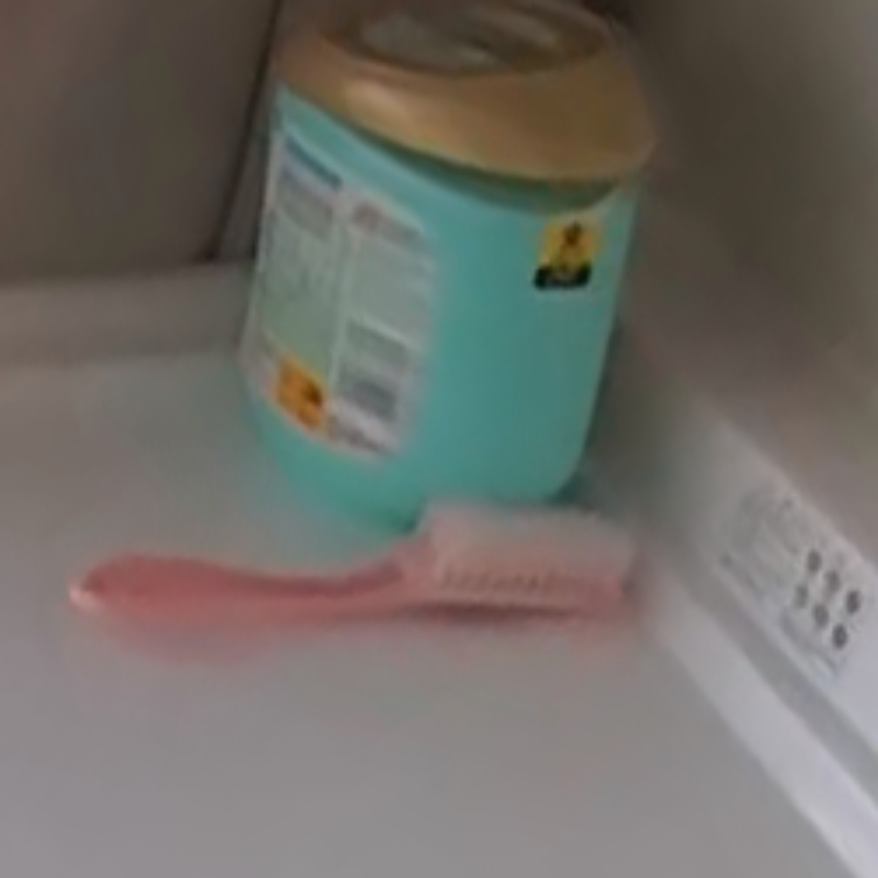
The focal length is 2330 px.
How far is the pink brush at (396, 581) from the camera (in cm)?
79.5
